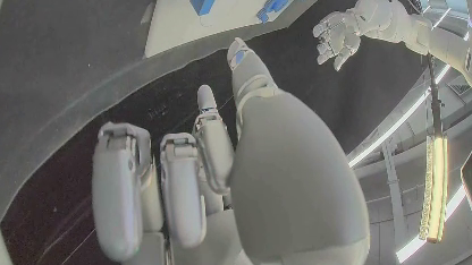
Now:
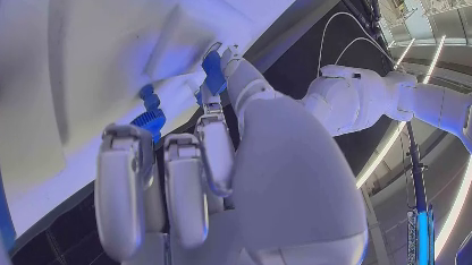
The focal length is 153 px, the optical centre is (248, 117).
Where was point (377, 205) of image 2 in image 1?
[398, 165]
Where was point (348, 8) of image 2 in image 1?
out of view
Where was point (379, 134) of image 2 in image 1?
[406, 85]
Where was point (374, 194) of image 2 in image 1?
[397, 154]
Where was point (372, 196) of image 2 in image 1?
[394, 156]
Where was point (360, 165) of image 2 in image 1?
[387, 110]
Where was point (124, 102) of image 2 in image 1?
out of view
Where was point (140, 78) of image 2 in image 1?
out of view
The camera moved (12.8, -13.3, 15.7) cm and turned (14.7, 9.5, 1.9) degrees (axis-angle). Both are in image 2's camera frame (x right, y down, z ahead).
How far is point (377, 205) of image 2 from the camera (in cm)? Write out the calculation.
Same point in image 1: (398, 165)
Lens distortion: too large to triangulate
Estimated depth ~ 209.4 cm
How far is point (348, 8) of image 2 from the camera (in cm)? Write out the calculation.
Same point in image 1: out of view, so can't triangulate
Estimated depth ~ 50.8 cm
